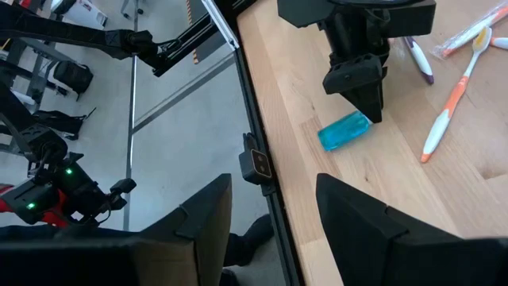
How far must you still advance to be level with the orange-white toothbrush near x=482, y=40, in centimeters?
24.3 cm
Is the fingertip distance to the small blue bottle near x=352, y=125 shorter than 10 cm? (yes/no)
No
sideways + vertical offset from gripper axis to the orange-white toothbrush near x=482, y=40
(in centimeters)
Right by 27.1 cm, then up by 6.0 cm
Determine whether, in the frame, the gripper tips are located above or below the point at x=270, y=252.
Above
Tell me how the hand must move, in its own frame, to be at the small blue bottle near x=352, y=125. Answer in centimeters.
Right by 13.0 cm, then down by 5.3 cm, then forward by 25.5 cm
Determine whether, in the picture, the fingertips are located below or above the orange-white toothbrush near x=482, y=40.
Below
